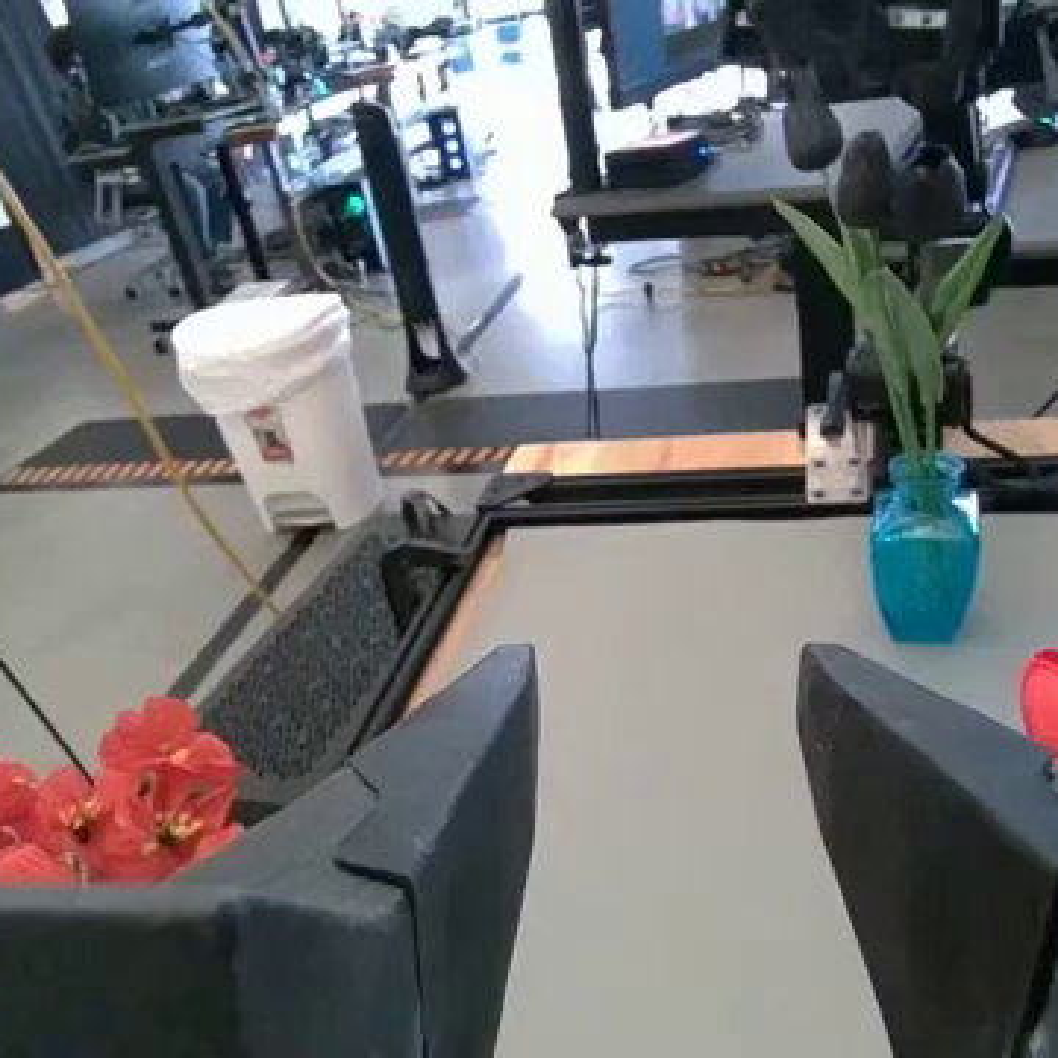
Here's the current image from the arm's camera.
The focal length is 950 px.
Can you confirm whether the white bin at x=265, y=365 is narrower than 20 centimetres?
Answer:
no
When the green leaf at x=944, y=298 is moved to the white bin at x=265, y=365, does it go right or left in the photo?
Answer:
left
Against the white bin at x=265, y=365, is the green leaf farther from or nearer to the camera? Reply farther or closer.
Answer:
closer
